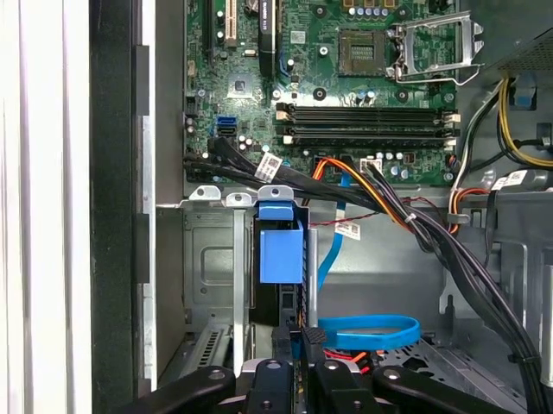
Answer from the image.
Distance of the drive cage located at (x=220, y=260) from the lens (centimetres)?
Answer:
31.9 centimetres
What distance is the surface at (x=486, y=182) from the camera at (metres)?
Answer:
0.319 metres
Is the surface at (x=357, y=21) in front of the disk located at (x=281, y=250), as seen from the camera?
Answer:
nope
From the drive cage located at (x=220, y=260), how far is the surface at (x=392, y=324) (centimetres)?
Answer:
17.8 centimetres
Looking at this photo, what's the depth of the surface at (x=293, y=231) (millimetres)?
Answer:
169 millimetres
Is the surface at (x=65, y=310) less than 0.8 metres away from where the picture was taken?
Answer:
yep
